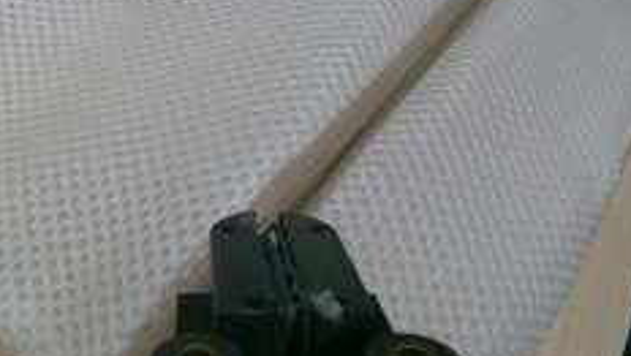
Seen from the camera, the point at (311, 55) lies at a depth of 8.0 inches.
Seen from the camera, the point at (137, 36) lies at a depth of 7.4 inches.
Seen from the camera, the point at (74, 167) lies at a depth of 6.1 inches.
